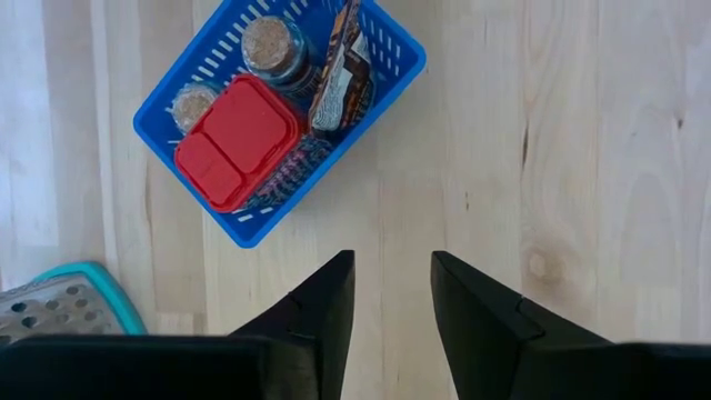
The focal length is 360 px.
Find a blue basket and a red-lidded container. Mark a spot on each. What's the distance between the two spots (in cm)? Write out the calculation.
Blue basket: at (211, 62), depth ≈ 22.7 cm
Red-lidded container: at (236, 146), depth ≈ 18.2 cm
Offset across the image ≈ 6.8 cm
Depth offset = 22.7 − 18.2 = 4.5 cm
Straight-line distance = √(offset across the image² + depth offset²) = √(6.8² + 4.5²) = 8.2 cm
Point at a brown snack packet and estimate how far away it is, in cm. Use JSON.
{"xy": [347, 88], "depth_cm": 20.7}
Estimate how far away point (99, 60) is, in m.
0.295
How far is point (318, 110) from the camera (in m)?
0.179
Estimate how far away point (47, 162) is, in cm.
31.0
